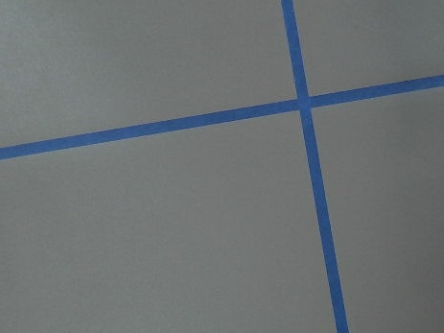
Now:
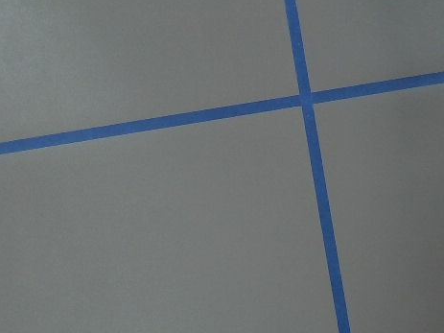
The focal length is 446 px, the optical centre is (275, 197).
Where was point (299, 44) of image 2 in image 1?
[297, 49]
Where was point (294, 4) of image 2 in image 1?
[292, 9]
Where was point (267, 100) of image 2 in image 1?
[265, 104]
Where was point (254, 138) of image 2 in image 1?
[252, 142]
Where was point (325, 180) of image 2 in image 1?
[323, 184]
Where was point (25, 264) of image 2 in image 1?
[25, 269]
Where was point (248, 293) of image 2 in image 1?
[247, 296]
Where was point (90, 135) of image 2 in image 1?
[89, 140]
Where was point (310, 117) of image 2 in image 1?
[308, 121]
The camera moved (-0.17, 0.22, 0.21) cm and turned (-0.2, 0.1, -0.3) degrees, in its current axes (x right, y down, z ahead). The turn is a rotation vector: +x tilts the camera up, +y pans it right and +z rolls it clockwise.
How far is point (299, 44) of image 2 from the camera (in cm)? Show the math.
Match in image 1: (297, 49)
Lens distortion: small
Corrected for the turn = (297, 49) rotated by (0.2, -0.1, 0.3) degrees = (297, 47)
Disparity in y = 47 - 44 = 3 px, too small to triangulate
Depth ≈ 38.4 cm
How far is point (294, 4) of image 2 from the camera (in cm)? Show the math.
Match in image 1: (292, 9)
Lens distortion: small
Corrected for the turn = (292, 9) rotated by (0.2, -0.1, 0.3) degrees = (292, 7)
Disparity in y = 7 - 4 = 3 px, too small to triangulate
Depth ≈ 38.5 cm
